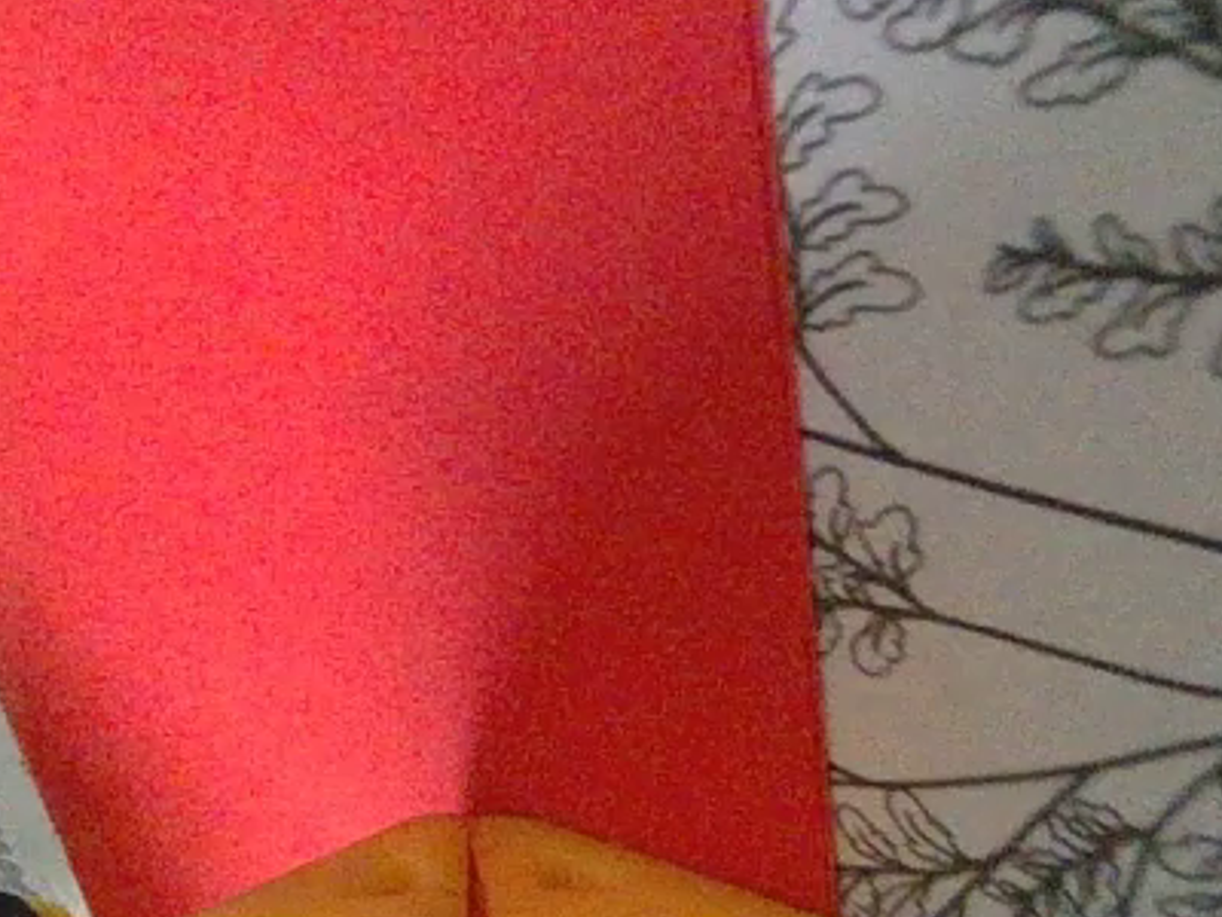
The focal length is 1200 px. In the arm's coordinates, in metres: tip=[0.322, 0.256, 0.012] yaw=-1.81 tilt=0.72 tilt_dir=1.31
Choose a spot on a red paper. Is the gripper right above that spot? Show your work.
Red paper: pixel (258, 68)
Where the gripper would land: (484, 870)
Gap right in the picture ≈ -0.017 m
Gap up in the picture ≈ 0.060 m
Picture right, in the arm's axes = (cos(yaw), sin(yaw)) = (cos(-1.81), sin(-1.81)) = (-0.237, -0.972)
Picture up, in the arm's axes = (-sin(yaw), cos(yaw)) = (0.972, -0.237)
Move = gap right * picture right + gap up * picture up = -0.017 * (-0.237, -0.972) + 0.060 * (0.972, -0.237) = (0.062, 0.002) m
Target = tip + move = (0.322, 0.256) + (0.062, 0.002) = (0.384, 0.258) m
Length of the move = sqrt(0.062^2 + 0.002^2) = 0.062 m
Lined up (within 0.02 m)? 0.062 >= 0.02, so no
